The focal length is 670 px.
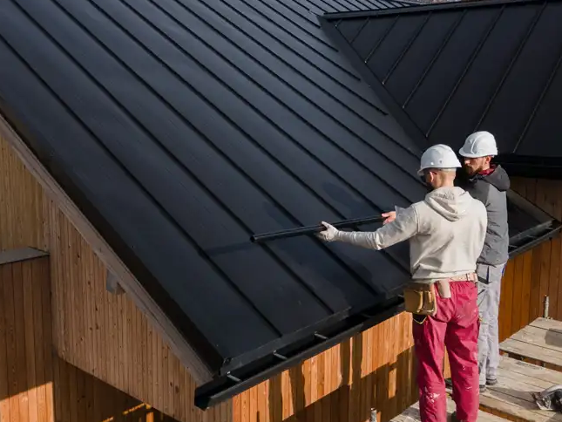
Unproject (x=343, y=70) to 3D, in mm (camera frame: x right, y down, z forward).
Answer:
(803, -1818, 8851)

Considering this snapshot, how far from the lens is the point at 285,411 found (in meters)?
5.17

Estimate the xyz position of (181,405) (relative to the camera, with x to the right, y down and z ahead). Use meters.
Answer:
(-0.74, 1.46, 4.99)

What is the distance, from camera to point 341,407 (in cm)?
696

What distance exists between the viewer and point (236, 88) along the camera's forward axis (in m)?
6.87

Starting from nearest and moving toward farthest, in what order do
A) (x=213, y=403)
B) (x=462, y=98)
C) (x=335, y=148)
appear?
(x=213, y=403) < (x=335, y=148) < (x=462, y=98)

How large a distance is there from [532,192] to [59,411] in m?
5.52

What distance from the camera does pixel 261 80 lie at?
24.2 ft

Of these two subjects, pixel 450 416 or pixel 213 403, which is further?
pixel 450 416

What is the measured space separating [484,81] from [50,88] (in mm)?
5193

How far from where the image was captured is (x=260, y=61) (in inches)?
309

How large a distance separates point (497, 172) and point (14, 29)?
4.24 m

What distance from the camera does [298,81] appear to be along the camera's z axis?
784 cm

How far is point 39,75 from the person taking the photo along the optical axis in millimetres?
5262

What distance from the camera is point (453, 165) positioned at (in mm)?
4564

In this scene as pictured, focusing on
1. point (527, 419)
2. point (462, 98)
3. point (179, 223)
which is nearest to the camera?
point (179, 223)

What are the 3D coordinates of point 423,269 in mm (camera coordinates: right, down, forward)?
(951, 397, 4614)

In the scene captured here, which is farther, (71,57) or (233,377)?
(71,57)

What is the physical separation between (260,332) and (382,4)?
35.7 feet

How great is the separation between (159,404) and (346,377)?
62.8 inches

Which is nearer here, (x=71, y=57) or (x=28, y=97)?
(x=28, y=97)

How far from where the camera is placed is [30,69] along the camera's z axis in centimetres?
527

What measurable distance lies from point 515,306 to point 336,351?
11.3 feet
